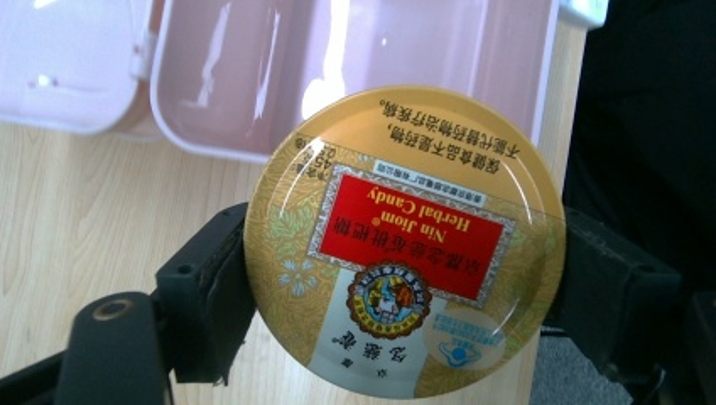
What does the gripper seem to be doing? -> It seems to be holding or moving a round item over the table, near an open container.
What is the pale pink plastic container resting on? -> The pale pink container is resting on a light wooden surface.
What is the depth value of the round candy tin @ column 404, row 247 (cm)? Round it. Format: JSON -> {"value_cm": 8}
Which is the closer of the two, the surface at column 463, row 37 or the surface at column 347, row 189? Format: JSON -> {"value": "surface at column 347, row 189"}
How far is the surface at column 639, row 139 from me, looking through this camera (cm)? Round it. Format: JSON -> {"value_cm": 28}
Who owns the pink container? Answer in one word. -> Unknown
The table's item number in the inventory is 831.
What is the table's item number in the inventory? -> The table's item number in the inventory is 831.
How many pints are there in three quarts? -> Six pints
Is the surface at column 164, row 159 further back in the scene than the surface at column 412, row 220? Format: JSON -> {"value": true}
